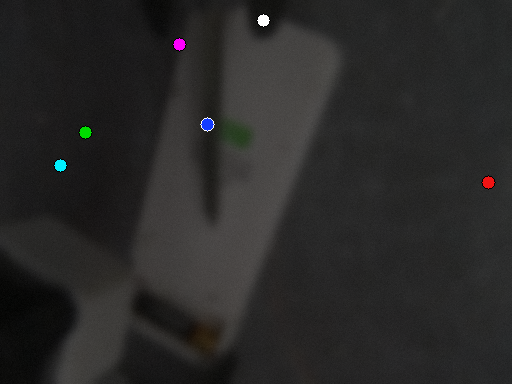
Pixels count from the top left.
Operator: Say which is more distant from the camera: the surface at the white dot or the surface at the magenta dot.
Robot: the surface at the magenta dot
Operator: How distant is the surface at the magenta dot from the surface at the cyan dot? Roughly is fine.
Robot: 0.08 m
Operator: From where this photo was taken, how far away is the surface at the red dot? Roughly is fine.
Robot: 0.16 m
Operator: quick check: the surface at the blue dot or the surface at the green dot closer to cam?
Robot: the surface at the blue dot
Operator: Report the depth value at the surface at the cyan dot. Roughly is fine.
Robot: 0.21 m
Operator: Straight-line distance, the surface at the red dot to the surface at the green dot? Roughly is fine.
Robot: 0.16 m
